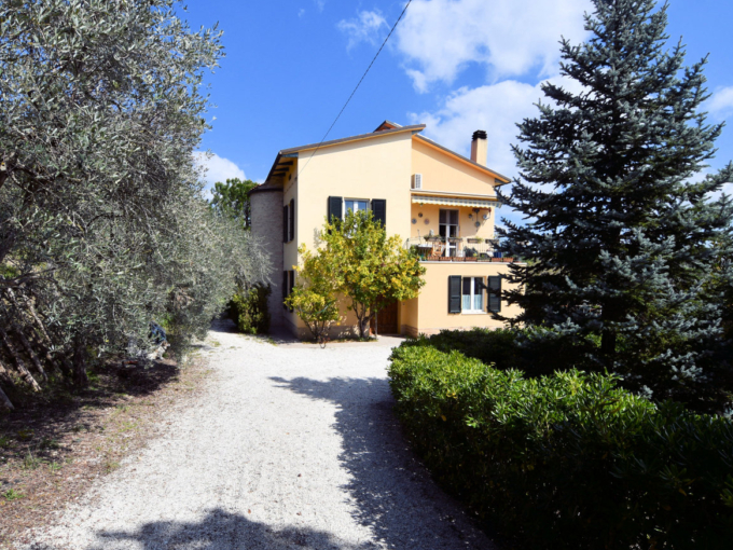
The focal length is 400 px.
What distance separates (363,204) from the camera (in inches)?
700

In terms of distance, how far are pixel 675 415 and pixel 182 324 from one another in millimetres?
10040

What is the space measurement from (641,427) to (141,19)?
22.9 ft

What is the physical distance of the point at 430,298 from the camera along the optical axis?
59.1 ft

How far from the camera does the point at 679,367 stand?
6.03 m

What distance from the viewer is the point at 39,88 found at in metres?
4.04

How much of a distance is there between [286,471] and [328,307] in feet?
34.4

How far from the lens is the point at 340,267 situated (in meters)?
15.9

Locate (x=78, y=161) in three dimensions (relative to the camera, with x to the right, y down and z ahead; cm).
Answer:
(-308, -121, 423)

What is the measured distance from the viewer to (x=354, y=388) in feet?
32.7

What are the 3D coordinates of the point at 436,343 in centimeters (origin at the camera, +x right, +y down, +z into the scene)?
(158, 156, 907)

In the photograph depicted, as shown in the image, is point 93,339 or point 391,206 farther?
point 391,206

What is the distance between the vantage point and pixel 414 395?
19.6 ft

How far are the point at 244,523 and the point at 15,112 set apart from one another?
4.91m

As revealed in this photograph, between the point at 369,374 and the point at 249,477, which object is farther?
the point at 369,374

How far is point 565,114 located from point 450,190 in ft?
43.5

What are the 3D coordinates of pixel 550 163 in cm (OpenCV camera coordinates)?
(319, -194, 697)

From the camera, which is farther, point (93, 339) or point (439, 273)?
point (439, 273)

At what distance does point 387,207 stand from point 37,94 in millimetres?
14651

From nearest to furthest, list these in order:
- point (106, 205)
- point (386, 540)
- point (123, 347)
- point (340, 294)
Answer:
point (386, 540), point (106, 205), point (123, 347), point (340, 294)

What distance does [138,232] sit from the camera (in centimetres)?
586

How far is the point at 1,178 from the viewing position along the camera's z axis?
4604 mm

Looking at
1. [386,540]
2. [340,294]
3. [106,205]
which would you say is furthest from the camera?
[340,294]
